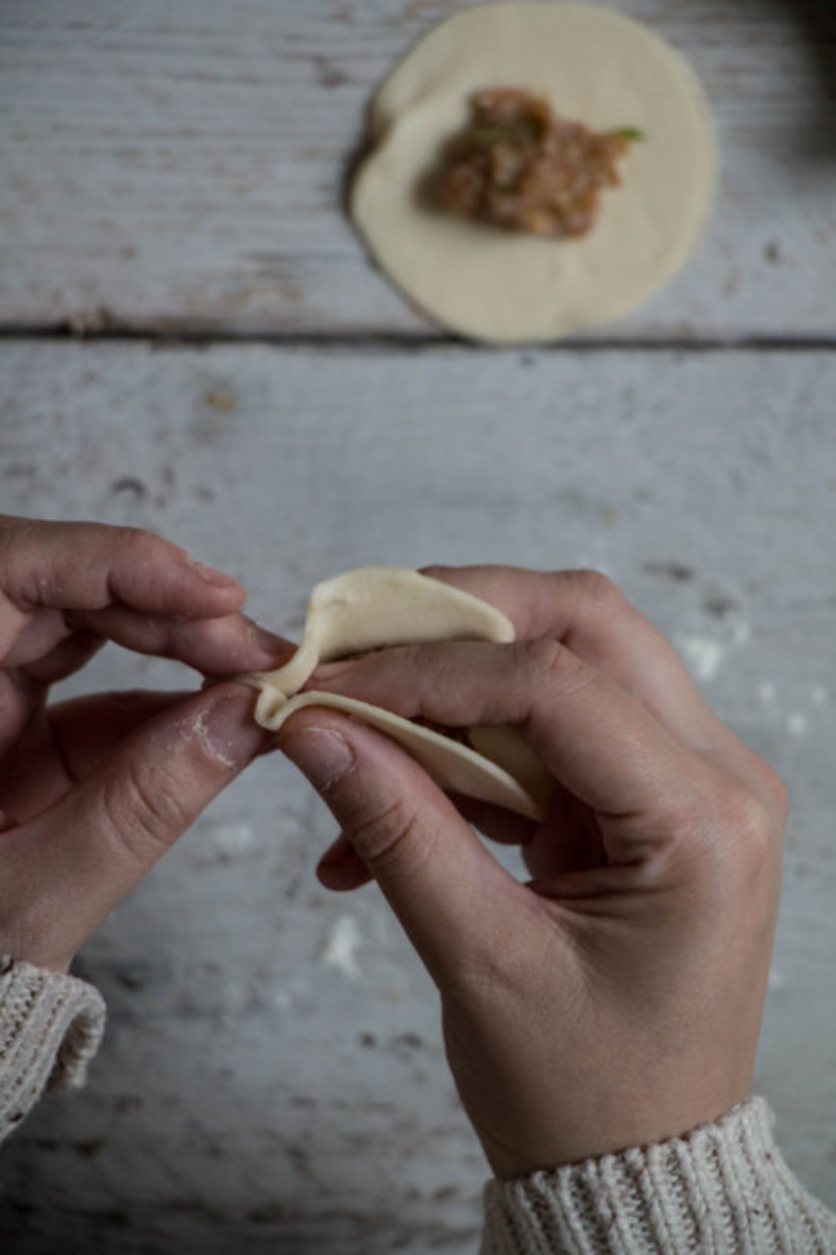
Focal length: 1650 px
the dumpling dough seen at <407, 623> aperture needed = 6.4 centimeters
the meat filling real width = 4.9 centimeters
